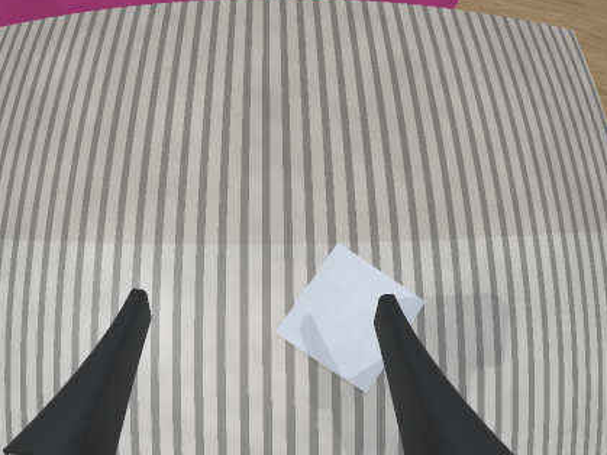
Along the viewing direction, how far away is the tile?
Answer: Maybe 249 millimetres.
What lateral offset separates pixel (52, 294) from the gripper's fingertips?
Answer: I'd say 148 millimetres left.
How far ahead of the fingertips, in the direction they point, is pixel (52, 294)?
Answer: It's 115 millimetres.
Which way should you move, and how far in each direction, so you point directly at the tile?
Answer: Move 48 millimetres right and 100 millimetres down to align with the tile.
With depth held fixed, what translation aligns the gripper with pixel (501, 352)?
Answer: Jog 159 millimetres right and 126 millimetres down.
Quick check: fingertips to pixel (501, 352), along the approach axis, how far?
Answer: Approx. 84 millimetres.
